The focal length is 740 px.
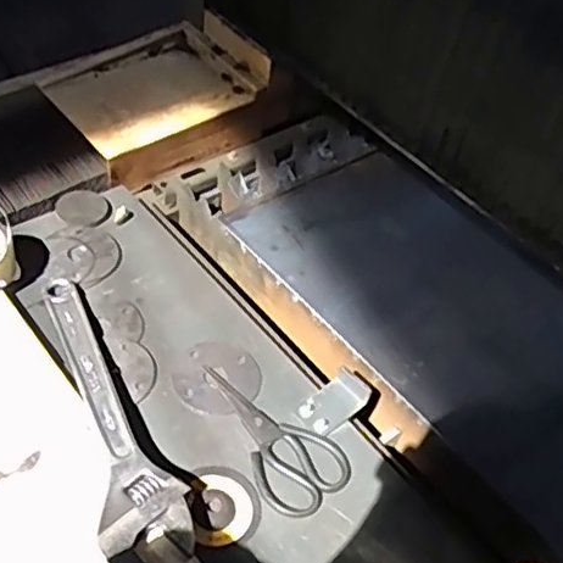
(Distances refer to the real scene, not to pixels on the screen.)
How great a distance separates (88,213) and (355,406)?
1.558ft

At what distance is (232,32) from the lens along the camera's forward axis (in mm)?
1271

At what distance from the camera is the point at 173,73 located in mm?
1231

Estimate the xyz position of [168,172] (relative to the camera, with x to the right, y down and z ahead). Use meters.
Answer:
(-0.180, -0.172, 1.180)

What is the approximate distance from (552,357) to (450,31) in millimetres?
429

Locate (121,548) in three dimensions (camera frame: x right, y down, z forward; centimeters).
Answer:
(-15.6, 26.0, 69.4)

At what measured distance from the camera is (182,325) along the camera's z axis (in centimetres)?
94.7

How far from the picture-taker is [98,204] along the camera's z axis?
107.8 centimetres

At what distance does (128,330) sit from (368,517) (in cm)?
37.6

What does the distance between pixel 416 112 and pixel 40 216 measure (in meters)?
0.539

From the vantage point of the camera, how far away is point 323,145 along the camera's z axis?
125.5cm

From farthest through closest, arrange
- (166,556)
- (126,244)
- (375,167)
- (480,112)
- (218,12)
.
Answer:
(218,12) > (375,167) > (126,244) > (480,112) > (166,556)

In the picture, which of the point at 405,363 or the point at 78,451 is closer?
the point at 78,451

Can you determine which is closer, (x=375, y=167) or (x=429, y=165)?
(x=429, y=165)

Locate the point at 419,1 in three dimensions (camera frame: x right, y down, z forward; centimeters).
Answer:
(16.5, -33.5, 92.7)

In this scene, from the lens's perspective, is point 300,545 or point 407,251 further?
point 407,251

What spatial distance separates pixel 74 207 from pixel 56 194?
0.134ft

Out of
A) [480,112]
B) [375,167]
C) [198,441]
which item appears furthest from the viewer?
[375,167]

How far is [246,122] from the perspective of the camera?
1252mm

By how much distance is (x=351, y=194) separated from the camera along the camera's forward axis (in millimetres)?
1097

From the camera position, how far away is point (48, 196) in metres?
1.081

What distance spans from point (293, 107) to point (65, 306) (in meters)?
0.575

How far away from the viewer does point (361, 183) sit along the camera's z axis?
1.112 meters
